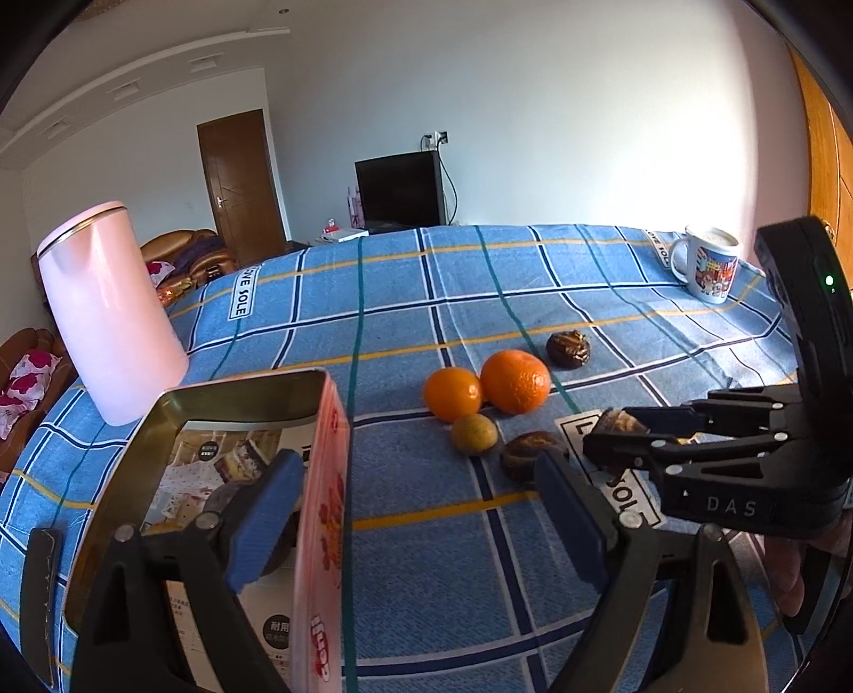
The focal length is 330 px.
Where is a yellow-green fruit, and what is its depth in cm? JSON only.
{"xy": [472, 434], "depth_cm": 18.0}
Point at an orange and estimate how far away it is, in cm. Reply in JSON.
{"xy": [513, 378], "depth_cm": 19.5}
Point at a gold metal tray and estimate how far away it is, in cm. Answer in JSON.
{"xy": [273, 395], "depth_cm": 20.9}
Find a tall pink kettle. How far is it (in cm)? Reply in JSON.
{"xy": [143, 369], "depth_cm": 24.4}
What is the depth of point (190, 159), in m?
2.616
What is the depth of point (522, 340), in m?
0.284
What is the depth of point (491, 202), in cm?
142.6
